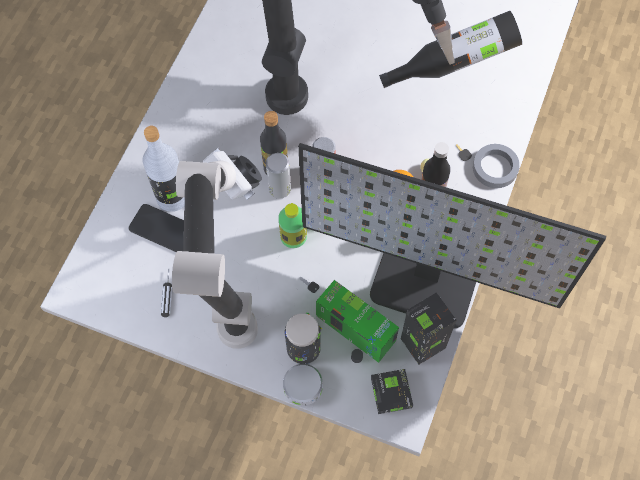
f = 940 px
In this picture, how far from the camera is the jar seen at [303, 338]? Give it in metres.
1.94 metres
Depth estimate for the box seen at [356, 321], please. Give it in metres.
1.99 metres
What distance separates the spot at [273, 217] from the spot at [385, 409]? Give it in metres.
0.52 metres
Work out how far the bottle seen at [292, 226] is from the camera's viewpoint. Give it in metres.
2.07 metres
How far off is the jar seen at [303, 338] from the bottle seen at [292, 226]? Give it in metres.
0.27 metres
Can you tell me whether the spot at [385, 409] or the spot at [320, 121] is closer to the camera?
The spot at [385, 409]
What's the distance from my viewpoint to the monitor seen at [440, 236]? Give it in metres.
1.88 metres
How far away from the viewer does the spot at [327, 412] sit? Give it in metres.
2.01 metres
